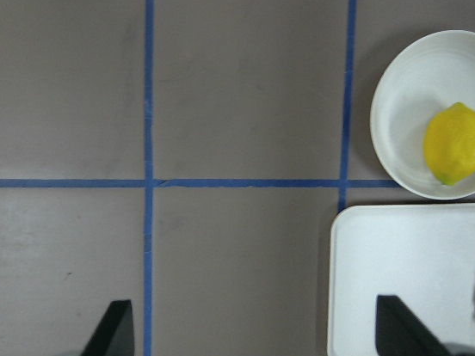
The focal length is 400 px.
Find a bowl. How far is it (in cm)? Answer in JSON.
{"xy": [447, 68], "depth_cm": 48.7}
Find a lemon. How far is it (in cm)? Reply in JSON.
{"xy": [456, 141], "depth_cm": 44.3}
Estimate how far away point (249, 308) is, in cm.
50.4
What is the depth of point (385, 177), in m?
0.499
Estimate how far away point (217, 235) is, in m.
0.490
